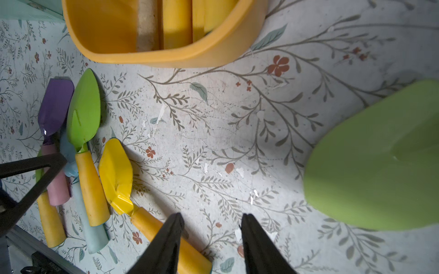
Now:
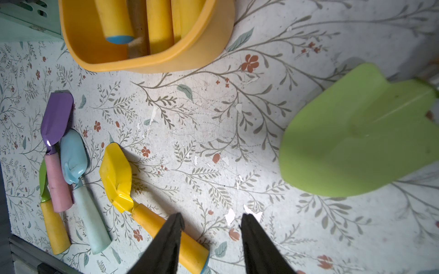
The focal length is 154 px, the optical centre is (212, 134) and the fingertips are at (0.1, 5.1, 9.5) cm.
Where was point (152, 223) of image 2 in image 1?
[152, 229]
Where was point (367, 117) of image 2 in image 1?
[420, 144]
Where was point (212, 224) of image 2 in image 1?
[219, 238]
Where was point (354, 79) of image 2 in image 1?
[408, 98]
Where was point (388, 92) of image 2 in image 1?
out of view
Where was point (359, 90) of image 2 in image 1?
[414, 110]
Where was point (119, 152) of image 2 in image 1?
[120, 149]
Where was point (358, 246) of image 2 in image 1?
out of view
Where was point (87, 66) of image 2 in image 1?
[92, 56]
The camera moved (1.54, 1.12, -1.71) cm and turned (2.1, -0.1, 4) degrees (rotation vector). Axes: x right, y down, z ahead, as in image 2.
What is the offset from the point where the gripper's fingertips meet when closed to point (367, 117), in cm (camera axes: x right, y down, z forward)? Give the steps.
Same point in image 1: (420, 144)
Lens distortion: small
Corrected for the turn = (420, 144) rotated by (-2.1, 0.1, -4) degrees = (421, 135)
Shift in x = 421 - 367 = 54 px
Pixels from centre = 421 - 212 = 209 px
Depth = (focal length · move right - pixels from centre · move ahead) / shift = (154 · 1.54 - 209 · (-1.71)) / 54 = (237.16 - (-357.39)) / 54 = 594.55 / 54 = 11.0 cm
Right of the camera = (x - centre x) · depth / focal length = (367 - 212) · 11.0 / 154 = 11.1 cm
Down from the camera = (y - centre y) · depth / focal length = (117 - 134) · 11.0 / 154 = -1.2 cm
Offset = (right, down, depth) - fingertips = (11.1, -1.2, 11.0) - (0.1, 5.1, 9.5) = (11.0, -6.3, 1.5) cm
Between the fingers? no
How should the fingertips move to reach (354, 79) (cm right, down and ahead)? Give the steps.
Same point in image 1: (408, 98)
Lens distortion: small
Corrected for the turn = (408, 98) rotated by (-2.1, 0.1, -4) degrees = (404, 90)
Shift in x = 404 - 354 = 50 px
Pixels from centre = 404 - 212 = 192 px
Depth = (focal length · move right - pixels from centre · move ahead) / shift = (154 · 1.54 - 192 · (-1.71)) / 50 = (237.16 - (-328.32)) / 50 = 565.48 / 50 = 11.3 cm
Right of the camera ≈ 10.5 cm
Down from the camera ≈ -3.8 cm
Offset = (right, down, depth) - fingertips = (10.5, -3.8, 11.3) - (0.1, 5.1, 9.5) = (10.4, -8.9, 1.8) cm
Between the fingers? no
